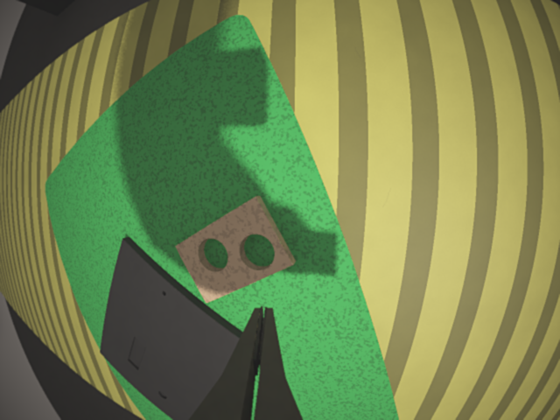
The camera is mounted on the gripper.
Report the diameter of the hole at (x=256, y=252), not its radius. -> 24 mm
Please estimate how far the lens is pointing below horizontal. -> 74 degrees
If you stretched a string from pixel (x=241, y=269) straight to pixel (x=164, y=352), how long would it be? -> 125 mm
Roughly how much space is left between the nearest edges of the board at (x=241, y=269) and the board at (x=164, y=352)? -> 8 mm
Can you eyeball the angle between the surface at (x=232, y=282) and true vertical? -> 90 degrees
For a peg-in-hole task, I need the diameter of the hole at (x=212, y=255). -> 24 mm
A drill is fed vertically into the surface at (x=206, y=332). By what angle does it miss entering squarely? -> 0 degrees
